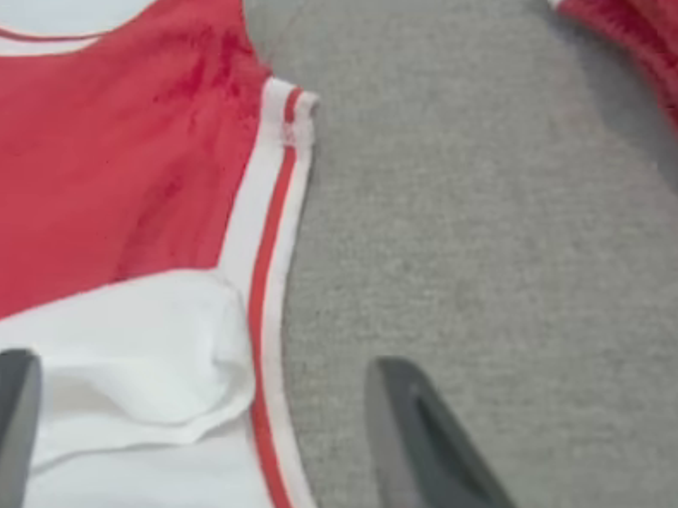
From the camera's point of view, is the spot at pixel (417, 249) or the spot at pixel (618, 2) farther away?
The spot at pixel (618, 2)
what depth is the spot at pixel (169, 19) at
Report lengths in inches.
Roughly 9.3 inches
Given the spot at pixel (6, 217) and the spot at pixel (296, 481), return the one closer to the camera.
The spot at pixel (296, 481)
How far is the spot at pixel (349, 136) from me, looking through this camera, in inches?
Roughly 8.8 inches
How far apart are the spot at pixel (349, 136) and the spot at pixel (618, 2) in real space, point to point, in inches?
Roughly 3.0 inches
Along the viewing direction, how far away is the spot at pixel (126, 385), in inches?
Roughly 6.1 inches
